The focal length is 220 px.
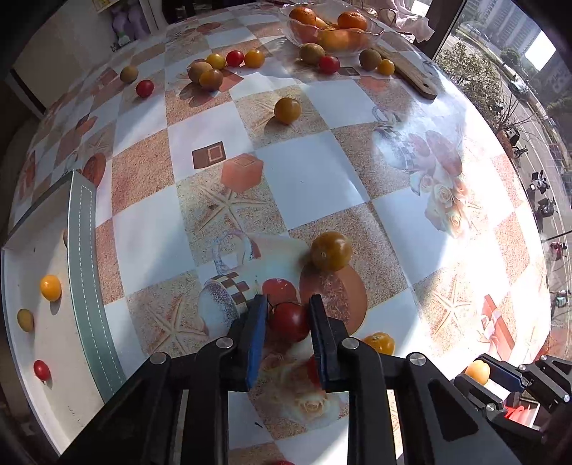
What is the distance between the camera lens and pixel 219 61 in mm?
161

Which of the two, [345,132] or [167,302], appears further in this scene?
[345,132]

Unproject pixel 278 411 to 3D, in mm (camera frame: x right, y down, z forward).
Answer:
(-6, 108, 113)

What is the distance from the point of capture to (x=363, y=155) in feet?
0.501

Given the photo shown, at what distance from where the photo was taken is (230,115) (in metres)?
0.158

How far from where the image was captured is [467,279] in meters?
0.135

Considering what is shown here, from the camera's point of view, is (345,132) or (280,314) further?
(345,132)

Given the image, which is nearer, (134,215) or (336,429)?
(336,429)

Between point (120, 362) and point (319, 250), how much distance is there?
16.8cm

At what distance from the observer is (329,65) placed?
0.164 m

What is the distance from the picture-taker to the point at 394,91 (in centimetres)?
17.6

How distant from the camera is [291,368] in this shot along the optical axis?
120 mm

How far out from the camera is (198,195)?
5.59 inches

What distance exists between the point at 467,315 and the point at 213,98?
29.1cm

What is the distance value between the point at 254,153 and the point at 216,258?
0.260 feet

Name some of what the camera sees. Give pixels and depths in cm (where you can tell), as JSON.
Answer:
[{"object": "tan fruit", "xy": [25, 319]}, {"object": "wooden board", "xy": [408, 73], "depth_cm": 17.6}, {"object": "yellow tomato", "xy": [379, 342], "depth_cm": 11.1}, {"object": "white tray", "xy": [83, 250]}, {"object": "small red tomato", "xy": [42, 370]}, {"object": "brownish-orange tomato", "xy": [330, 251], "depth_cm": 11.7}]

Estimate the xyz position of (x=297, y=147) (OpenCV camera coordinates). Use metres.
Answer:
(0.007, -0.072, 0.152)

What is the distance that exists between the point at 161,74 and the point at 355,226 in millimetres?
283
